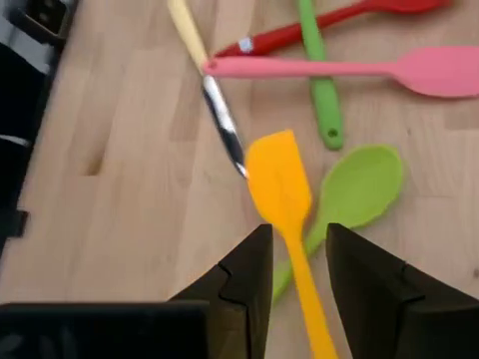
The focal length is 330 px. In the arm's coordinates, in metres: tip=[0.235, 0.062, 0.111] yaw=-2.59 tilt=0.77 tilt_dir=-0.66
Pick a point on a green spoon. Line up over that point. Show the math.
Green spoon: pixel (363, 179)
Spot straight below the gripper: (340, 267)
Offset right in the image ≈ 0.021 m
Offset up in the image ≈ 0.053 m
Image right, in the arm's axes = (cos(yaw), sin(yaw)) = (cos(-2.59), sin(-2.59)) = (-0.852, -0.524)
Image up, in the arm's axes = (-sin(yaw), cos(yaw)) = (0.524, -0.852)
Move = offset right × image right + offset up × image up = 0.021 × (-0.852, -0.524) + 0.053 × (0.524, -0.852) = (0.010, -0.056) m
Goal = tip + move = (0.235, 0.062) + (0.010, -0.056) = (0.245, 0.006) m
Length of the move = √(0.010² + (-0.056)²) = 0.057 m
Lined up before moving (within 0.02 m)? 0.057 ≥ 0.02, so no
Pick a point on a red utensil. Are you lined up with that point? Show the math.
Red utensil: pixel (257, 45)
Spot straight below the gripper: (340, 267)
Offset right in the image ≈ -0.051 m
Offset up in the image ≈ 0.178 m
Image right, in the arm's axes = (cos(yaw), sin(yaw)) = (cos(-2.59), sin(-2.59)) = (-0.852, -0.524)
Image up, in the arm's axes = (-sin(yaw), cos(yaw)) = (0.524, -0.852)
Move = offset right × image right + offset up × image up = -0.051 × (-0.852, -0.524) + 0.178 × (0.524, -0.852) = (0.137, -0.125) m
Goal = tip + move = (0.235, 0.062) + (0.137, -0.125) = (0.372, -0.063) m
Length of the move = √(0.137² + (-0.125)²) = 0.185 m
Lined up (within 0.02 m)? 0.185 ≥ 0.02, so no
